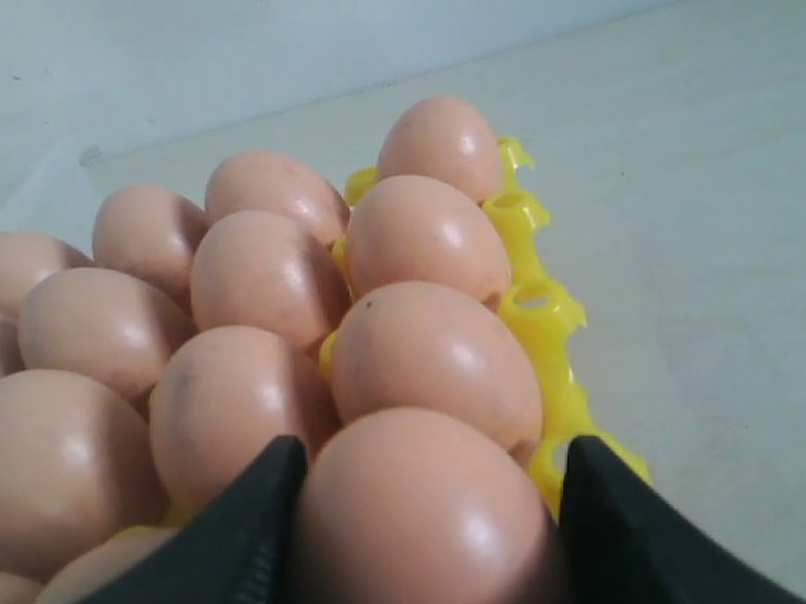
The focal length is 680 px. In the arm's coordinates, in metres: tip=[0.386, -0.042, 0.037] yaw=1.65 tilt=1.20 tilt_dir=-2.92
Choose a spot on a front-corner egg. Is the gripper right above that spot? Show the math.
Front-corner egg: pixel (432, 543)
Spot straight below the gripper: (439, 485)
Gap right in the image ≈ 0.006 m
Gap up in the image ≈ -0.023 m
Image right, in the arm's axes = (cos(yaw), sin(yaw)) = (cos(1.65), sin(1.65)) = (-0.079, 0.997)
Image up, in the arm's axes = (-sin(yaw), cos(yaw)) = (-0.997, -0.079)
Move = gap right × image right + gap up × image up = 0.006 × (-0.079, 0.997) + (-0.023) × (-0.997, -0.079) = (0.022, 0.008) m
Goal = tip + move = (0.386, -0.042) + (0.022, 0.008) = (0.408, -0.034) m
Distance to move = √(0.022² + 0.008²) = 0.023 m
Lined up (within 0.02 m)? 0.023 ≥ 0.02, so no
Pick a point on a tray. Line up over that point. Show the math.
Tray: pixel (534, 297)
Spot straight below the gripper: (439, 485)
Gap right in the image ≈ 0.021 m
Gap up in the image ≈ 0.051 m
Image right, in the arm's axes = (cos(yaw), sin(yaw)) = (cos(1.65), sin(1.65)) = (-0.079, 0.997)
Image up, in the arm's axes = (-sin(yaw), cos(yaw)) = (-0.997, -0.079)
Move = gap right × image right + gap up × image up = 0.021 × (-0.079, 0.997) + 0.051 × (-0.997, -0.079) = (-0.053, 0.017) m
Goal = tip + move = (0.386, -0.042) + (-0.053, 0.017) = (0.333, -0.025) m
Distance to move = √((-0.053)² + 0.017²) = 0.056 m
Lined up already (within 0.02 m)? 0.056 ≥ 0.02, so no
